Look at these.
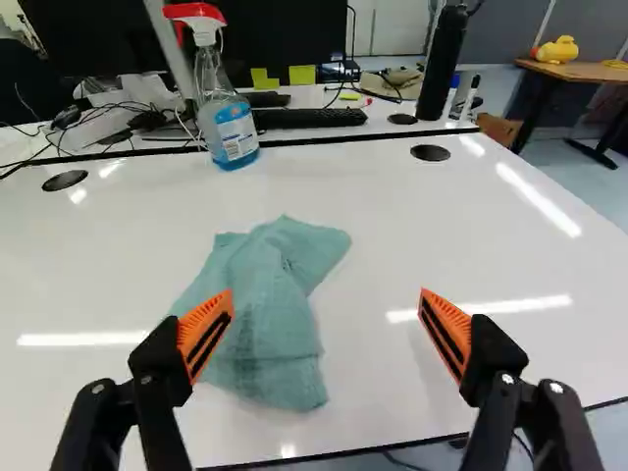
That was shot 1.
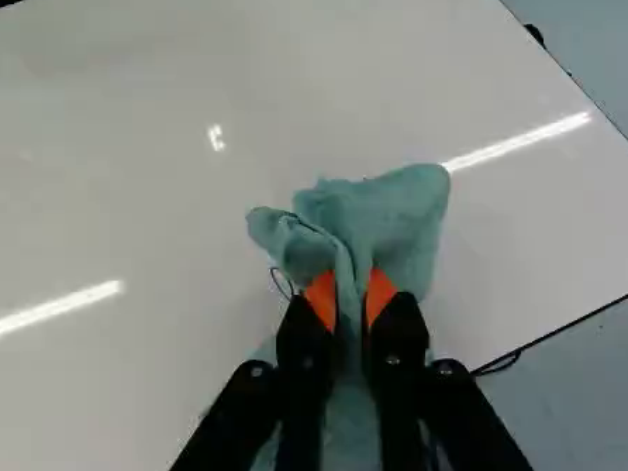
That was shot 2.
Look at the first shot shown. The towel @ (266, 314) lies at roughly 0.207 metres from the camera.
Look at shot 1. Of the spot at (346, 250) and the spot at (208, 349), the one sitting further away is the spot at (346, 250).
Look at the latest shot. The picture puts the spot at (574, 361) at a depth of 0.893 metres.
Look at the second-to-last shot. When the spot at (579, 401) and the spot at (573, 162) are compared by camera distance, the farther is the spot at (573, 162).
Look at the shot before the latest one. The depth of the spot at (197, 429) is 0.186 metres.
